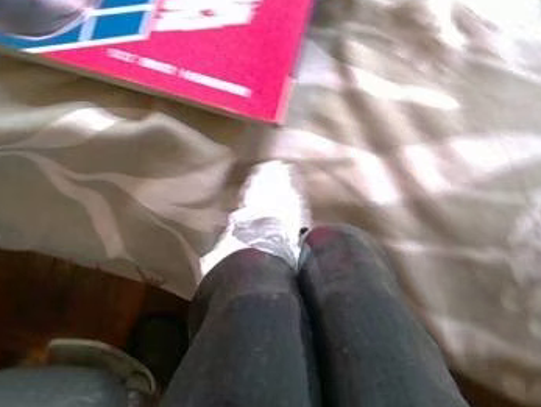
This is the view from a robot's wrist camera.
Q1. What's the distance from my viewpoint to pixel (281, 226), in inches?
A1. 4.1 inches

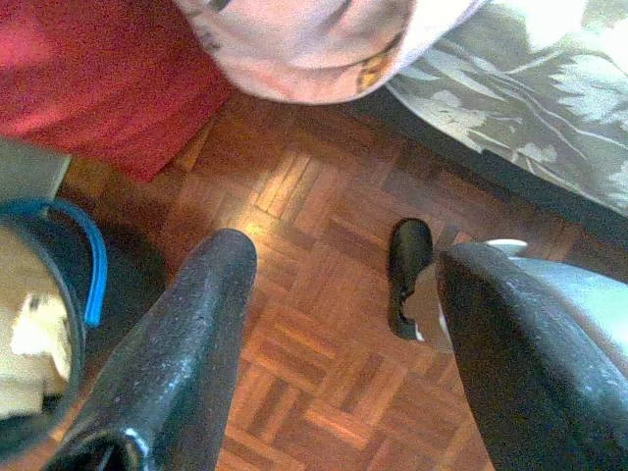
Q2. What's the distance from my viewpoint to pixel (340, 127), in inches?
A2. 24.7 inches

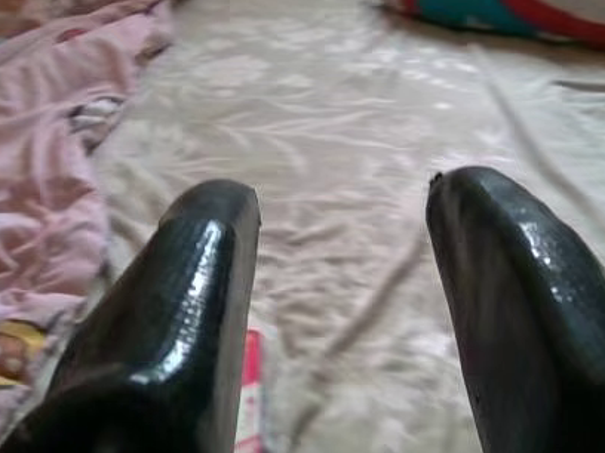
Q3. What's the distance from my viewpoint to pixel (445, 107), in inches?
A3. 32.1 inches

